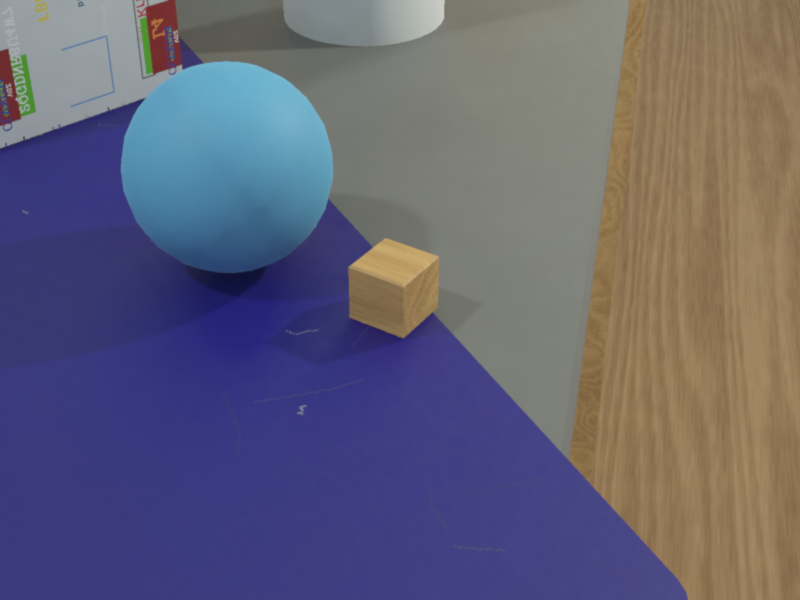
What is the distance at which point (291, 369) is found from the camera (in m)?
0.37

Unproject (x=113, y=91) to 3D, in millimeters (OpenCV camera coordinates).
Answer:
(-115, -84, 510)

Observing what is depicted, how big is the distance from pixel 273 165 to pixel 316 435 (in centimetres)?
8.3

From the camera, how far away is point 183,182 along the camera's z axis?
0.37 meters

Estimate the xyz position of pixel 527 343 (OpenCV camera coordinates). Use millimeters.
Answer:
(39, 13, 386)

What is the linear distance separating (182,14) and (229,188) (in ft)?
0.84

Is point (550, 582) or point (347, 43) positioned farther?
point (347, 43)

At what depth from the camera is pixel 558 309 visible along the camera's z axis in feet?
1.32

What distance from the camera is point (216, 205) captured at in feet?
1.23

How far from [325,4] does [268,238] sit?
0.695ft

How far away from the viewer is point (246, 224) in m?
0.38

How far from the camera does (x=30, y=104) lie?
0.49 meters

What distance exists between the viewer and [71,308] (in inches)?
15.68

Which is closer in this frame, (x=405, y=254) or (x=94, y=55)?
(x=405, y=254)

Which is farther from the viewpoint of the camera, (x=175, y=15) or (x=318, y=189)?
(x=175, y=15)

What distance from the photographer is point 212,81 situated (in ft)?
1.25

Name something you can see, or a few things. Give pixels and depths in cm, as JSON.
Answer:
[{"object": "block", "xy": [393, 287], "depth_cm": 37.6}]

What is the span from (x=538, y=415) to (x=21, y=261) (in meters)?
0.18
